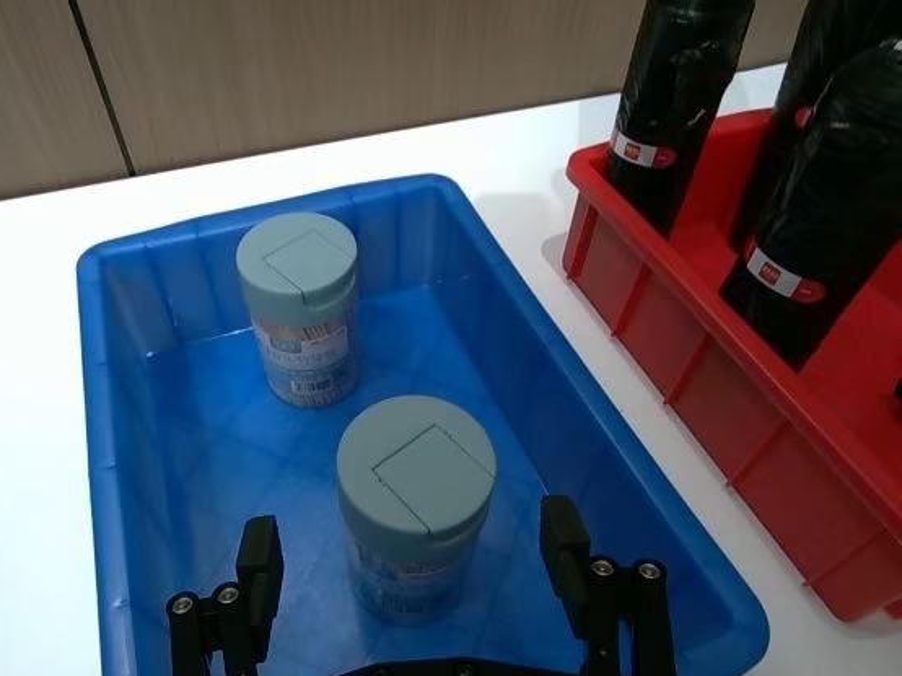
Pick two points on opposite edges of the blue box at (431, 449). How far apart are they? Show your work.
True size ≈ 17.6 cm
Edges: (89, 470), (634, 437)
Size in pixels = √((634 - 89)² + (470 - 437)²) = 546 px
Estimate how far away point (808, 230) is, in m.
0.22
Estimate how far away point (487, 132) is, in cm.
47.8
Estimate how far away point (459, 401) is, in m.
0.30
